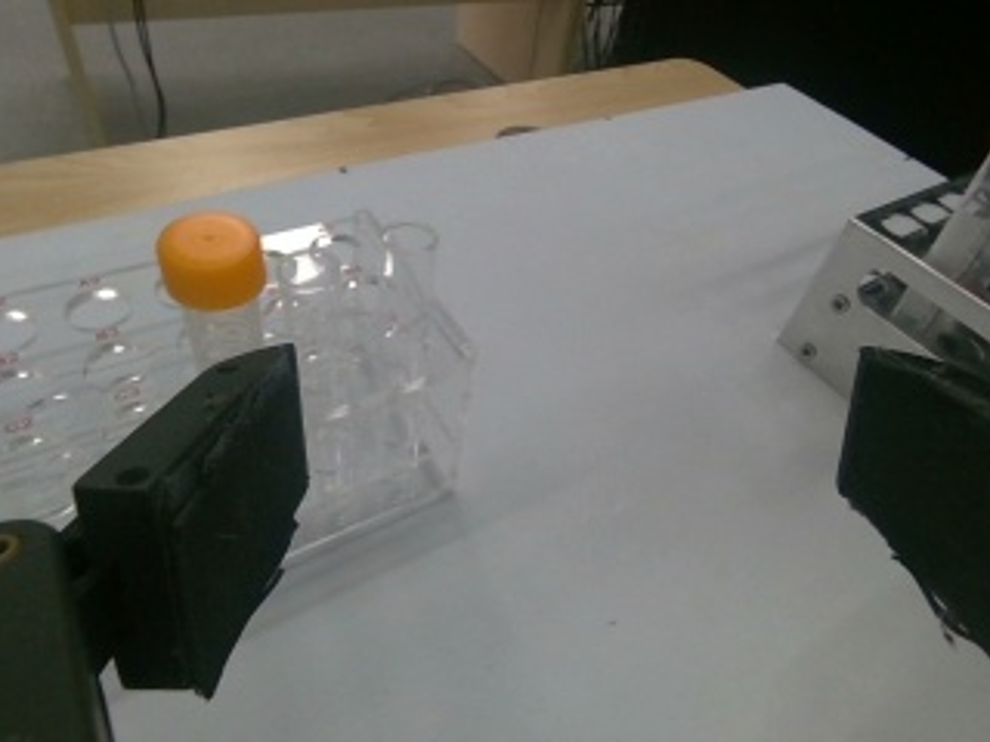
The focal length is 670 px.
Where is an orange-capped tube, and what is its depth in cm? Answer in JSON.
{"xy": [211, 245], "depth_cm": 13.8}
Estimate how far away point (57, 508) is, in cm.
15.0
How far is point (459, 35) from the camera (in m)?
2.266
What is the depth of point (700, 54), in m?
1.305
